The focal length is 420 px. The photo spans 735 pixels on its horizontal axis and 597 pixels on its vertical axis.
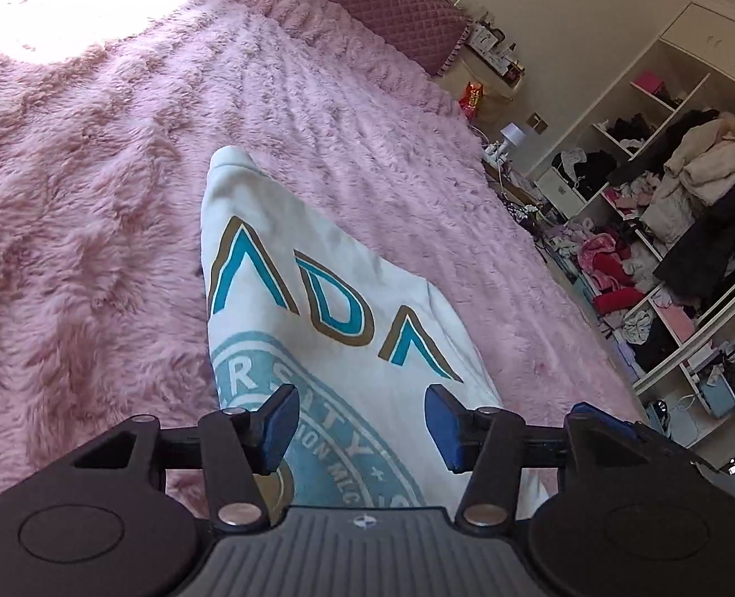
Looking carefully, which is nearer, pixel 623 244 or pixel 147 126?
pixel 147 126

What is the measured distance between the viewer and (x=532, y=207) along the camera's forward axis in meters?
1.51

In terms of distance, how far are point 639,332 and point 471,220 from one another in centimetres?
169.0

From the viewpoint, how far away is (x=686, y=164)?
167.5 centimetres

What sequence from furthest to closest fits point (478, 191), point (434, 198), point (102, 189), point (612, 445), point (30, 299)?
point (478, 191), point (434, 198), point (102, 189), point (30, 299), point (612, 445)

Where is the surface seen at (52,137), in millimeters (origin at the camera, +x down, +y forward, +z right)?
(-117, 224, -231)

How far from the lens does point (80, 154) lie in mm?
240

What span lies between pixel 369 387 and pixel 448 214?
0.48 meters

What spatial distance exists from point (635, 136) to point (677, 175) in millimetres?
646

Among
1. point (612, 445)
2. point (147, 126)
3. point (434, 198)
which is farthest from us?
point (434, 198)

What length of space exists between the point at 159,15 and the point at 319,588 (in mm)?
830

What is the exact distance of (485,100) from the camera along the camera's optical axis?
185.6cm

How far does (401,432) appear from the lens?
238 mm

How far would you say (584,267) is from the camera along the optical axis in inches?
84.16

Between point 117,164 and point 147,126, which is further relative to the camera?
point 147,126

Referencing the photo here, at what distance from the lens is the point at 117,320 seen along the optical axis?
0.19 metres

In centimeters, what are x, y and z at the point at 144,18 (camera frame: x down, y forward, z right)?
(-46.3, 50.0, -36.7)

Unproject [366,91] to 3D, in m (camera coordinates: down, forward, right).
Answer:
(-0.612, 1.129, -0.002)

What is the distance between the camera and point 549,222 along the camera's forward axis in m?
2.45

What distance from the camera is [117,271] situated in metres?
0.21

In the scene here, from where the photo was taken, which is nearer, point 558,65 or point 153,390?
point 153,390

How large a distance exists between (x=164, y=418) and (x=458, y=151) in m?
1.25

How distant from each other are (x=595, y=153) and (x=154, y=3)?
2771mm
